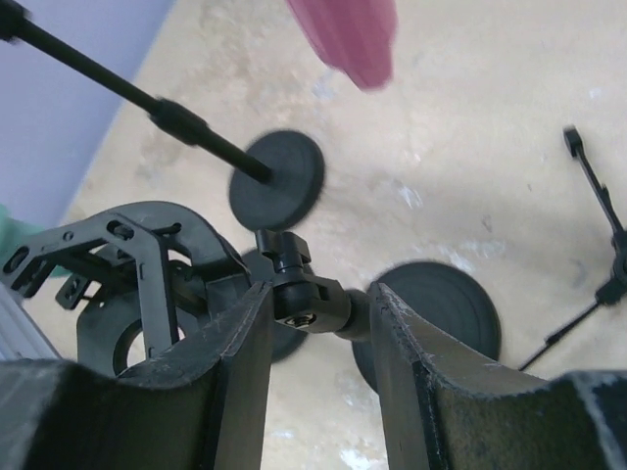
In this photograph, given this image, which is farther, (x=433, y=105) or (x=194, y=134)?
(x=433, y=105)

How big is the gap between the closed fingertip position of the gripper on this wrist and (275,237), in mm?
40

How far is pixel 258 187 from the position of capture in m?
0.42

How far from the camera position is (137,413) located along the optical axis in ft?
0.14

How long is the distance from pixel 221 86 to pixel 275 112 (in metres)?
0.11

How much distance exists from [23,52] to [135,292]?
0.58 metres

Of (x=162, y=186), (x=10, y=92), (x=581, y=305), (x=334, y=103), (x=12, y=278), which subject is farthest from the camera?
(x=10, y=92)

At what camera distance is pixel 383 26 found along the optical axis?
14.3 cm

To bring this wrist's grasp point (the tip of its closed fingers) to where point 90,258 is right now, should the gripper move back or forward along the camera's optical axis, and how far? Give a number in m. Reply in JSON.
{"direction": "forward", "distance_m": 0.028}

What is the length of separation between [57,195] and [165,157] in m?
0.26

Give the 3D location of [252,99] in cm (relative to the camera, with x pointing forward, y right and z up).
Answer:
(48.9, -6.9, 15.4)

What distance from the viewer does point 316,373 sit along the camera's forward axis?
13.93 inches

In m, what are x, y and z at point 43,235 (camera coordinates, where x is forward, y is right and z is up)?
(0.173, -0.108, 0.000)

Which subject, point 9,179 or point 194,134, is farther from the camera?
point 9,179

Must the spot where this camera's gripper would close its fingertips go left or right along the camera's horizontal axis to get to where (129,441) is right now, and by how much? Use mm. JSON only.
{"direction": "left", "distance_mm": 22}

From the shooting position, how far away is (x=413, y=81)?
0.38 m

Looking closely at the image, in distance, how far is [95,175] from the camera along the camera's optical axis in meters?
0.62

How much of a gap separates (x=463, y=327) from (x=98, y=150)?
0.58 m

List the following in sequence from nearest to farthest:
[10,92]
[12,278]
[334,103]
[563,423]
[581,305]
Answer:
[563,423] → [12,278] → [581,305] → [334,103] → [10,92]

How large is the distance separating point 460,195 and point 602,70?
13.3 centimetres

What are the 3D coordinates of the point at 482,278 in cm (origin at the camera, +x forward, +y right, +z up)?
(30.5, 12.3, -3.2)

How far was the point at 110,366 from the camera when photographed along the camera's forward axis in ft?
0.60

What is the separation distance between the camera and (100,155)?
63.1 centimetres

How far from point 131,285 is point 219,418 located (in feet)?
0.44

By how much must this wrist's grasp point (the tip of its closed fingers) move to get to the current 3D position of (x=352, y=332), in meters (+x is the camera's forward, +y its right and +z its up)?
(0.046, 0.015, -0.016)

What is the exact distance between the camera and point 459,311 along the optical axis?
29.4cm

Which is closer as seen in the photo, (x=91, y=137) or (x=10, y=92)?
(x=10, y=92)
